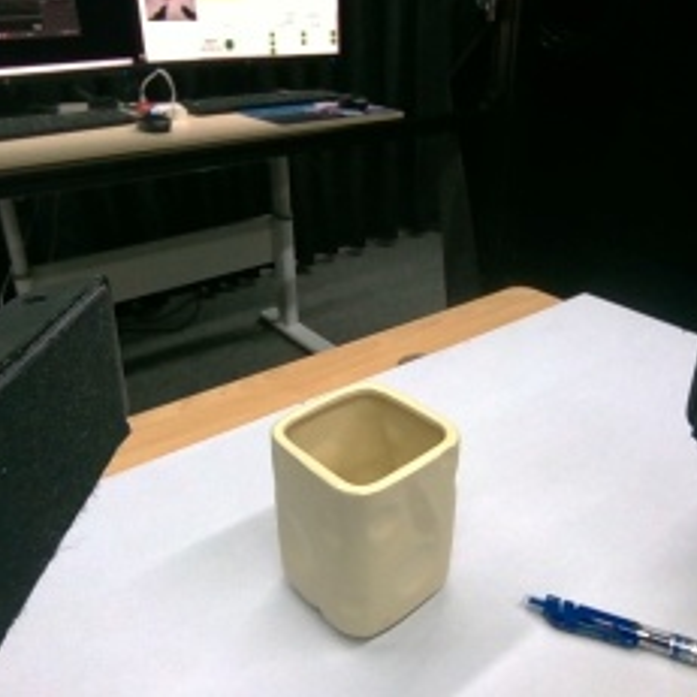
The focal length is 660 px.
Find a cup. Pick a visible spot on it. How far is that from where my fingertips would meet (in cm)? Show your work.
Where the fingertips would meet: pixel (391, 307), depth ≈ 10.8 cm
Cup: pixel (363, 445), depth ≈ 39.9 cm
Forward = object depth - fingertip depth = 39.9 - 10.8 = 29.1 cm
Right of the fingertips ≈ -0.4 cm
Down from the fingertips ≈ 7.1 cm
Distance = sqrt(forward^2 + right^2 + down^2) = sqrt(29.1^2 + (-0.4)^2 + 7.1^2) = 30.0 cm
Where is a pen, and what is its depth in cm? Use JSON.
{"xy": [568, 614], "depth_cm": 36.1}
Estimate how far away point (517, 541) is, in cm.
42.3
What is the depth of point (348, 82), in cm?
260.2
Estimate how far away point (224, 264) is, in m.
2.004
